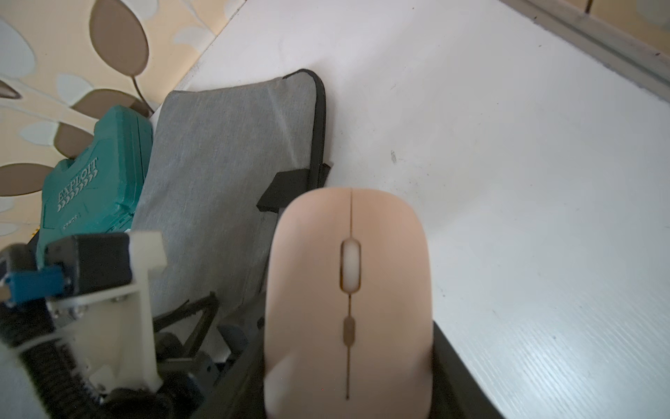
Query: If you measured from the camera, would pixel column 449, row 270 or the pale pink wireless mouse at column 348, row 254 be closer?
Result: From the camera's viewpoint, the closer of pixel column 449, row 270 and the pale pink wireless mouse at column 348, row 254 is the pale pink wireless mouse at column 348, row 254.
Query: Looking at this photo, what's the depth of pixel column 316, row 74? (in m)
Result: Pixel column 316, row 74 has a depth from the camera of 0.312 metres.
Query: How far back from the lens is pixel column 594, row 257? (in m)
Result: In this image, the depth of pixel column 594, row 257 is roughly 0.179 metres.
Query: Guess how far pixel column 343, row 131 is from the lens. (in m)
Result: Measured from the camera, pixel column 343, row 131 is 0.286 metres away.
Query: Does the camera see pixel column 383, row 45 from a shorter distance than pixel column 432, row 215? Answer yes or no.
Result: no
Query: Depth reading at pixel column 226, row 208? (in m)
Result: Seen from the camera, pixel column 226, row 208 lies at a depth of 0.302 metres.
